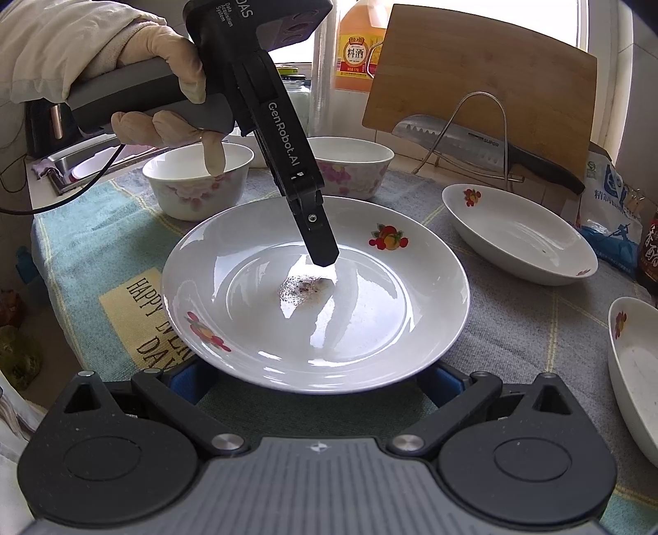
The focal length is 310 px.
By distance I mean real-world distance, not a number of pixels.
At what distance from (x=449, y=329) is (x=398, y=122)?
1.342 feet

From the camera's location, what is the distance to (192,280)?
163 millimetres

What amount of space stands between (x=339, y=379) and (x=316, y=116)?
53.8 centimetres

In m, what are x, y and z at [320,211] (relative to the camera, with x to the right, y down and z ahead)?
(0.000, -0.039, 0.166)

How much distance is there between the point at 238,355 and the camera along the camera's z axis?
0.453 feet

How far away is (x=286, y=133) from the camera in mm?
140

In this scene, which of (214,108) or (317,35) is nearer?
(214,108)

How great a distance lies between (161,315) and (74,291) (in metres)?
0.10

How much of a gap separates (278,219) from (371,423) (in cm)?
14.9

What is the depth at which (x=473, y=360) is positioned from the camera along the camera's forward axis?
0.17 meters

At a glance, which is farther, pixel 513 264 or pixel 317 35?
pixel 317 35

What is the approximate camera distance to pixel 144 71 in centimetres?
14.1

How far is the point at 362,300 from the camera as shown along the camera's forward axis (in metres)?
0.18

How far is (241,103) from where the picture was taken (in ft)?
0.51

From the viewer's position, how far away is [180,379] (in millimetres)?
99

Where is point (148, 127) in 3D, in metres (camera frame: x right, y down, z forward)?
(-0.110, -0.099, 0.155)

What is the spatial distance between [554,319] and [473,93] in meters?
0.34

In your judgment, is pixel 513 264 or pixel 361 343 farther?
pixel 513 264

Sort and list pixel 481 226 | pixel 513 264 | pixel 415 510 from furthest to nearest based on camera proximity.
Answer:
pixel 481 226
pixel 513 264
pixel 415 510

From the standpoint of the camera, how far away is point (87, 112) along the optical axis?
141mm

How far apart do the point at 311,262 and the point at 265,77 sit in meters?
0.12

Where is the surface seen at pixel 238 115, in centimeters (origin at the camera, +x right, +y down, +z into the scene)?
(-5.1, -10.6, 16.8)

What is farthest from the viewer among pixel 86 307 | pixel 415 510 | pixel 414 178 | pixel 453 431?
pixel 414 178
